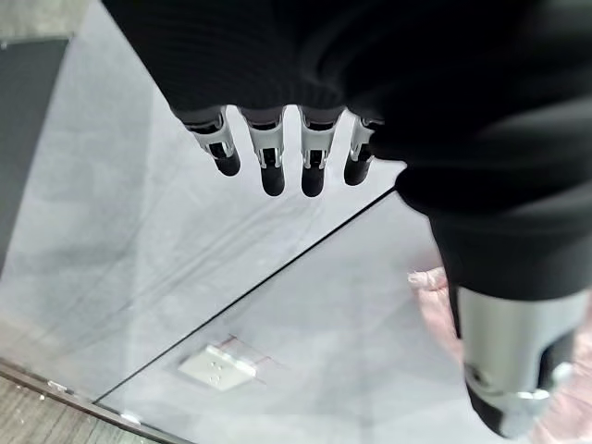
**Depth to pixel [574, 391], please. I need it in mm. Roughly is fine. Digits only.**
343

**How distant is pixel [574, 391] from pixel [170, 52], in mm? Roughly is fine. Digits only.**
506

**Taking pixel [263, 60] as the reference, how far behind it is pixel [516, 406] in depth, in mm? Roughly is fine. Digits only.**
24

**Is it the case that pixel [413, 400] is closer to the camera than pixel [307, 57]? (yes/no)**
No.

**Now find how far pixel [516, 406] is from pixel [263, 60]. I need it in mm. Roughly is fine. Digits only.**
122

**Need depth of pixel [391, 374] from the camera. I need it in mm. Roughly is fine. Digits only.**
371

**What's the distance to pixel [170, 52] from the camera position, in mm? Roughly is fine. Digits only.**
66

